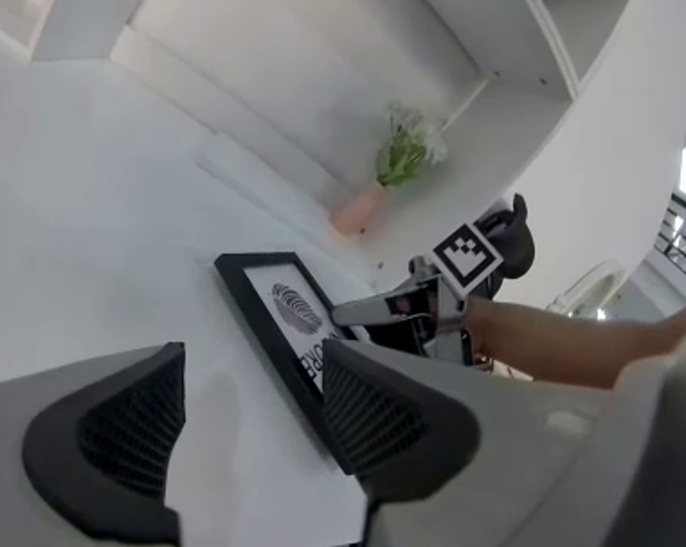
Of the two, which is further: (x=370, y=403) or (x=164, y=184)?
(x=164, y=184)

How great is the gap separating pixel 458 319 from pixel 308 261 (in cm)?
21.4

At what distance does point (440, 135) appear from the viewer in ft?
1.483

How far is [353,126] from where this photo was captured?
54.5 cm

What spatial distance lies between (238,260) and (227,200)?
5.00 inches

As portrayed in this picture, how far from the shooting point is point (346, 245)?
0.557m

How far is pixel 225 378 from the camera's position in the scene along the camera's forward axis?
7.10 inches

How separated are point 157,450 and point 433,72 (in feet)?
2.319

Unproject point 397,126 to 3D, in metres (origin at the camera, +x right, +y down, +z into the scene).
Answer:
(0.111, -0.262, 0.465)

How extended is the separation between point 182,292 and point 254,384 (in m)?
0.090

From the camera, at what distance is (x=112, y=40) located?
0.258 metres

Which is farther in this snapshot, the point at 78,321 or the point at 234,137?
the point at 234,137

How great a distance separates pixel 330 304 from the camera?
33.7cm

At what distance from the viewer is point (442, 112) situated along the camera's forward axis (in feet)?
1.878

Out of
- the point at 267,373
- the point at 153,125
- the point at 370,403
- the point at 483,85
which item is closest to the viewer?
the point at 370,403

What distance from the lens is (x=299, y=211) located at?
489 millimetres

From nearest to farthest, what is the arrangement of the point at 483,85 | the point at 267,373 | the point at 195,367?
the point at 195,367 → the point at 267,373 → the point at 483,85

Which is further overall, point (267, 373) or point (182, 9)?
point (182, 9)

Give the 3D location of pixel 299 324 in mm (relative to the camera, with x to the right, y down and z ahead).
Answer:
(-41, 51, 271)

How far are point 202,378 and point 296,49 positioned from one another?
0.558m

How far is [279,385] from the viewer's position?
21.8 centimetres

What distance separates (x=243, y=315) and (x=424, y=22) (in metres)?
0.640

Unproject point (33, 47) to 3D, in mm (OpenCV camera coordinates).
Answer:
(-374, -271, 115)
